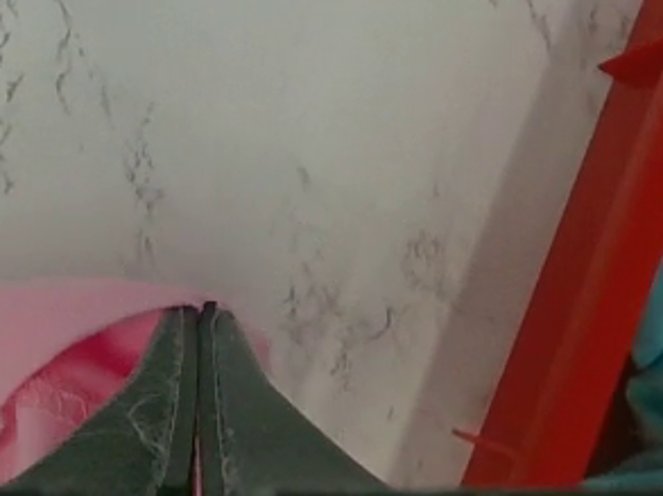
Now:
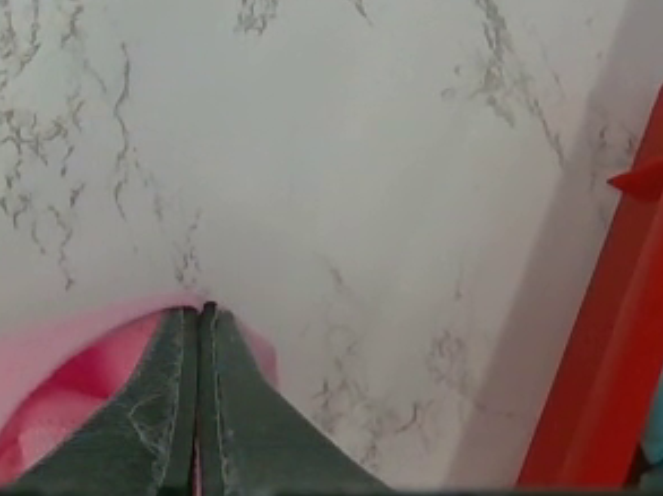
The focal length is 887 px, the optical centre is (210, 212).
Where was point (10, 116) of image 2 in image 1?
out of view
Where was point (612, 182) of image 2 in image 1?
[602, 67]
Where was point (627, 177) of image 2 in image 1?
[619, 62]
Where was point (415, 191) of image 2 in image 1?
[389, 79]
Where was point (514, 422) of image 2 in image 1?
[494, 327]
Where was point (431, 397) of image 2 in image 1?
[405, 302]
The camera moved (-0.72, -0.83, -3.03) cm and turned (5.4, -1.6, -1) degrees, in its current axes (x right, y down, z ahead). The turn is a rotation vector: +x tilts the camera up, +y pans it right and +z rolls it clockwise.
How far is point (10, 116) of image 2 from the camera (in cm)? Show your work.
Match in image 1: out of view, so can't triangulate
Depth by eye ~ 33.7 cm
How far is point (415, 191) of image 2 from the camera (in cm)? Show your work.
Match in image 1: (389, 79)
Lens distortion: small
Corrected for the turn = (389, 79) rotated by (-5.4, 1.6, 1) degrees = (415, 166)
Shift in y = 166 - 191 = -25 px
Pixels from centre = 166 - 212 = -46 px
Depth = (focal length * move down - pixels from centre * move ahead) / shift = (887 * (-0.83) - (-46) * (-3.03)) / (-25) = (-736.21 - 139.38) / (-25) = -875.59 / (-25) = 35.0 cm
